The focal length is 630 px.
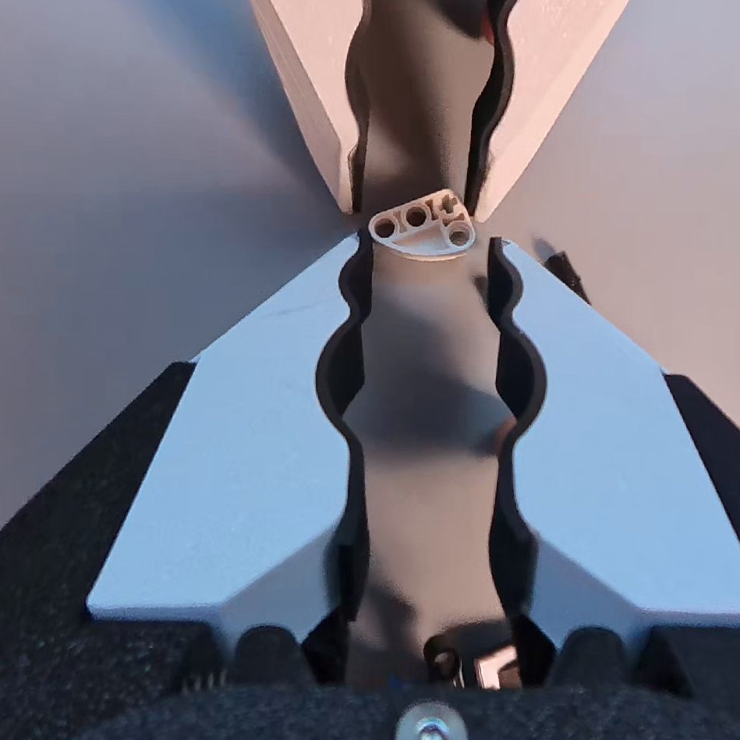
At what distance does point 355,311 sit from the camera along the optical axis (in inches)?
4.24

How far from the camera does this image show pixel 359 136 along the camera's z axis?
122mm

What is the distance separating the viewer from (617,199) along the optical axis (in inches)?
6.12

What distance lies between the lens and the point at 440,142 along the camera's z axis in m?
0.15

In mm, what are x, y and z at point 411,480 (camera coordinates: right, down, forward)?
(11, 26, 158)

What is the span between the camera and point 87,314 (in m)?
0.15

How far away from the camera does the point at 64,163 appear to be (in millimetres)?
153

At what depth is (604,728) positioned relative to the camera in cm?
5.2

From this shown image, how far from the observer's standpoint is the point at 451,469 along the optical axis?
0.517 feet

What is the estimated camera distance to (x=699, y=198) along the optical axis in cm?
15.6
